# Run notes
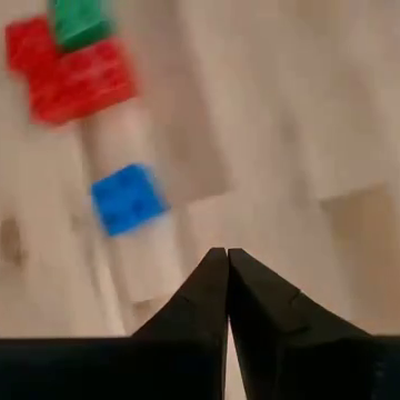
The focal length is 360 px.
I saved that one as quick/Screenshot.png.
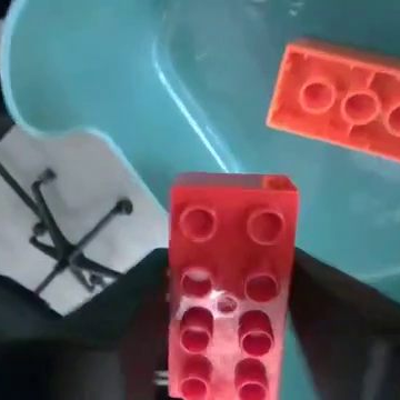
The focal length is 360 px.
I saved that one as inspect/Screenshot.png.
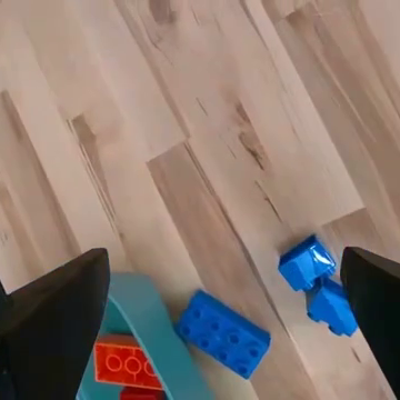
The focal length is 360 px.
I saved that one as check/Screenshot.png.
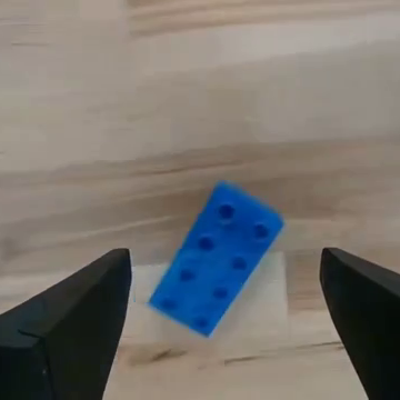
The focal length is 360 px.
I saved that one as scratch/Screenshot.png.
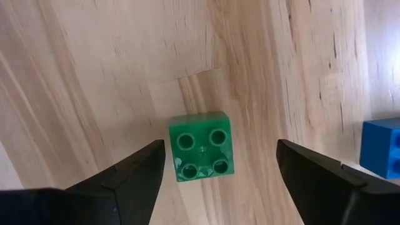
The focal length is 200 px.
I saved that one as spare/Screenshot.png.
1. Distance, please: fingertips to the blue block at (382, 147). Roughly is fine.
10 centimetres
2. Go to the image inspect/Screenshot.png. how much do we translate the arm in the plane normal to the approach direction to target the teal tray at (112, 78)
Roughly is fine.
left by 5 centimetres; up by 5 centimetres
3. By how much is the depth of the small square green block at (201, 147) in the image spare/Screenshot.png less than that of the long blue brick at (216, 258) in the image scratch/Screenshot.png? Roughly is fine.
5 centimetres
